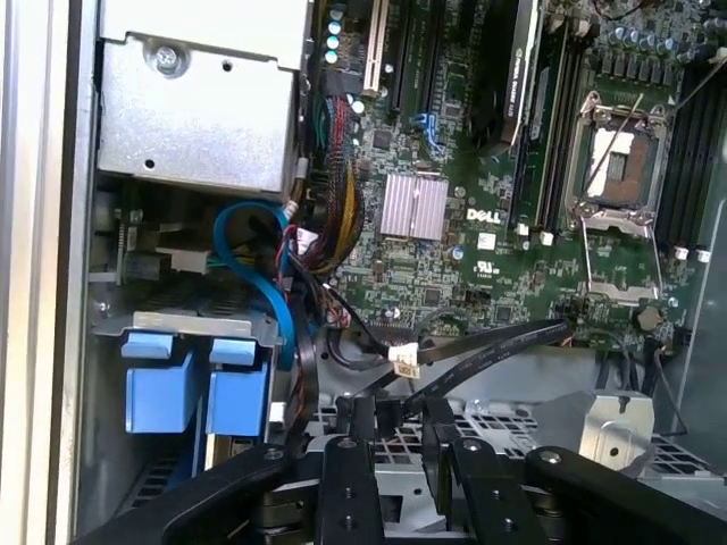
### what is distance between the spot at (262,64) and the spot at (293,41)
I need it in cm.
~1.3 centimetres

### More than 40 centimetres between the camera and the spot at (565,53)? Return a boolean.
False

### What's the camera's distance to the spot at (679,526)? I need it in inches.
The depth is 3.2 inches.

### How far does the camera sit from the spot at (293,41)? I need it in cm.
Maybe 15.5 centimetres.

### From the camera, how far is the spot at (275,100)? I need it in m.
I'd estimate 0.158 metres.

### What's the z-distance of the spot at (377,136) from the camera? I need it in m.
Somewhere near 0.305 metres.

